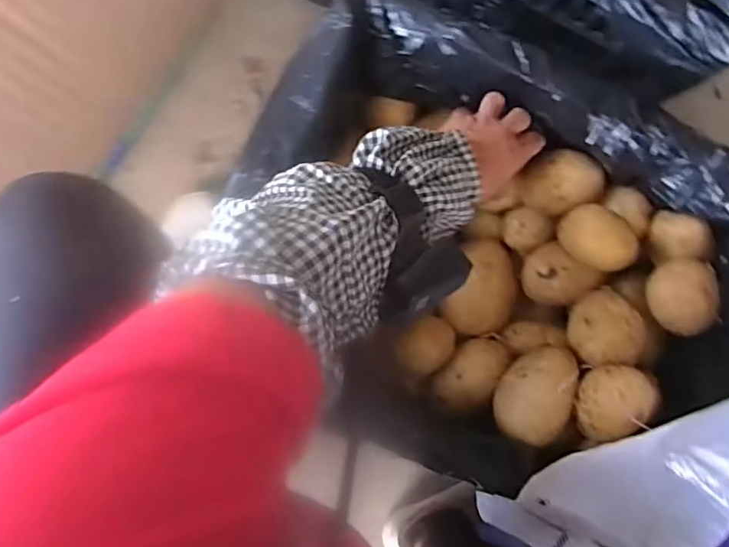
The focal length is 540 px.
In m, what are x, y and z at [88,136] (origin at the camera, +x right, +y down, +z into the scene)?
(-0.239, -0.118, 0.498)

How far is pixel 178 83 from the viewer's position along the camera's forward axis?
2.432 ft

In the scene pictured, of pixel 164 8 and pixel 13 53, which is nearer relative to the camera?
pixel 13 53

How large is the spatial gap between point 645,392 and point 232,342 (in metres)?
0.41

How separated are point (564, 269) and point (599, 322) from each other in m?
0.07

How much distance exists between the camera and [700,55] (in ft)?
1.57

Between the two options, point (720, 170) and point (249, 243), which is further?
point (720, 170)

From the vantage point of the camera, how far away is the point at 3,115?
1.479 feet

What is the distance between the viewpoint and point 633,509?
1.401 feet

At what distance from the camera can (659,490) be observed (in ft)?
1.37

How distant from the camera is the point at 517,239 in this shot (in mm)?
586

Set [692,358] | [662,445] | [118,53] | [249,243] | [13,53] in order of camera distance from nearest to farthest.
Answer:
[249,243]
[662,445]
[13,53]
[118,53]
[692,358]

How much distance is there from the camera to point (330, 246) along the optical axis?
278mm

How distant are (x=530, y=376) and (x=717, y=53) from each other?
33.4cm

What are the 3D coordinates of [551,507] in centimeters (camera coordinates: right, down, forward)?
(15.7, 19.6, 43.3)

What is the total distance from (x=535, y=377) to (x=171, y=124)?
56.0 cm

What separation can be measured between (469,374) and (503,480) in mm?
132

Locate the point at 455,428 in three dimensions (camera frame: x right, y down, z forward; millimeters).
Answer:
(91, 154, 522)

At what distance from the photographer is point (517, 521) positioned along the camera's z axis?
0.47 m

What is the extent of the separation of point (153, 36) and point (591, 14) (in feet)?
1.34

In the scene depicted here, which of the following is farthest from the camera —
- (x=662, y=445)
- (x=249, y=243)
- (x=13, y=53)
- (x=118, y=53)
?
(x=118, y=53)

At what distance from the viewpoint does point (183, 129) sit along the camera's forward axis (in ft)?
2.44
